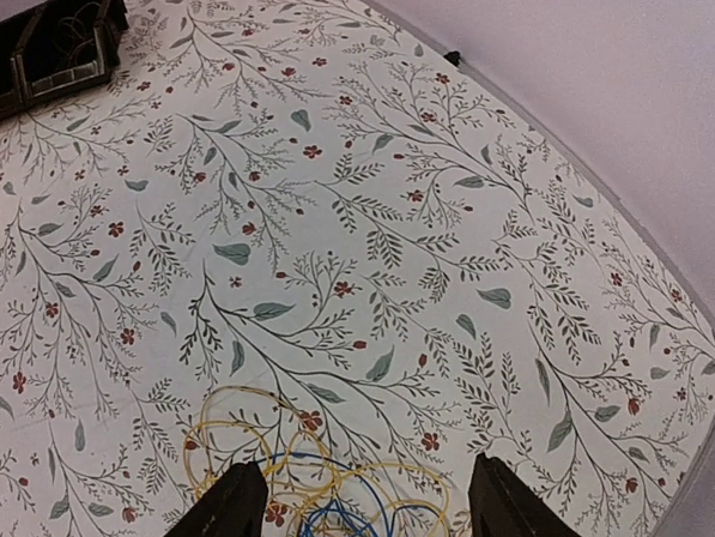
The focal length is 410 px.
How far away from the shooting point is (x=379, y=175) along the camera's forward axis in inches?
14.78

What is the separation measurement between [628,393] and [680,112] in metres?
0.28

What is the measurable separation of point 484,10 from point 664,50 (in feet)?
0.71

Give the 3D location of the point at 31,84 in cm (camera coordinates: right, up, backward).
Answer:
(-39.4, 22.3, -35.0)

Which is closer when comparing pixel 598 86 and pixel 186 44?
pixel 598 86

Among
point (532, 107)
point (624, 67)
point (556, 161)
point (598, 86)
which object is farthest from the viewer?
point (532, 107)

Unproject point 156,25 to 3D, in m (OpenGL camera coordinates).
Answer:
(-0.284, 0.343, -0.459)

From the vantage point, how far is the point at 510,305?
13.13 inches

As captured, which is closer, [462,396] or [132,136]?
[462,396]

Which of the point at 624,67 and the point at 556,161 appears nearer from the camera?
the point at 624,67

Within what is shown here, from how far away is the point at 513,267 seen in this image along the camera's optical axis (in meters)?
0.35

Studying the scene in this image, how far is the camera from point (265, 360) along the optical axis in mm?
298

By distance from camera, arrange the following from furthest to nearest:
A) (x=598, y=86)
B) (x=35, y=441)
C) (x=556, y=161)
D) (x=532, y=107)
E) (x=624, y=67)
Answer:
(x=532, y=107)
(x=556, y=161)
(x=598, y=86)
(x=624, y=67)
(x=35, y=441)

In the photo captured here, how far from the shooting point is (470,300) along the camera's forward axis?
1.091 ft

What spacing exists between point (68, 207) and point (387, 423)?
14.17 inches

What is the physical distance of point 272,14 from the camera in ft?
1.56

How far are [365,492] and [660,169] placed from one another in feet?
1.39

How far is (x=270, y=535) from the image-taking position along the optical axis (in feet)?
0.80

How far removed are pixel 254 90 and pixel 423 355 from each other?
326mm

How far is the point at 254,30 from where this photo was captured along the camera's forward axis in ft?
1.50

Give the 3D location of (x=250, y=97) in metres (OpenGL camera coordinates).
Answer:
(-0.115, 0.185, -0.406)

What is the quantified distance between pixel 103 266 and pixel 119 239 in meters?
0.03

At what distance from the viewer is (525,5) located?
35.9 centimetres
